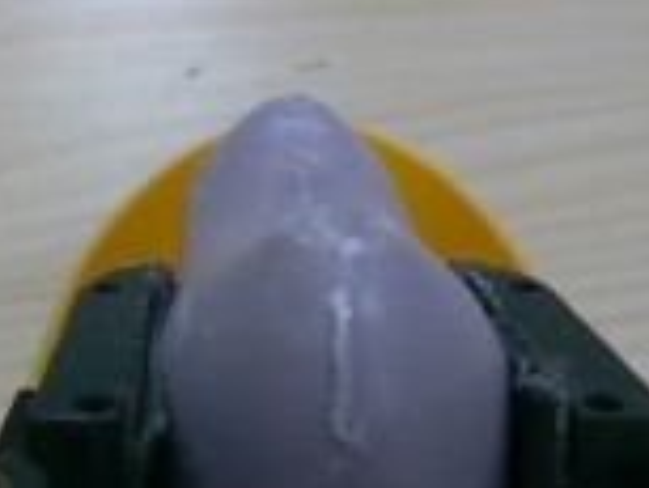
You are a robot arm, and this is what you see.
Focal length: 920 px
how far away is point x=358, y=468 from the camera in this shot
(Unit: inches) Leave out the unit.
2.8
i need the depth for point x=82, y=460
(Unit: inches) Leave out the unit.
2.8
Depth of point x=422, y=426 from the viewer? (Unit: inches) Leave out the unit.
2.9
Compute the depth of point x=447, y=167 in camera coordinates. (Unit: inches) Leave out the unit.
9.4
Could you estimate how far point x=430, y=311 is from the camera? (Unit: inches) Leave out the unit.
3.1
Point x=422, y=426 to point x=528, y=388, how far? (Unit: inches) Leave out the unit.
0.5
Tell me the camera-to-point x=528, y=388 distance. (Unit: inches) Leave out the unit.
3.2
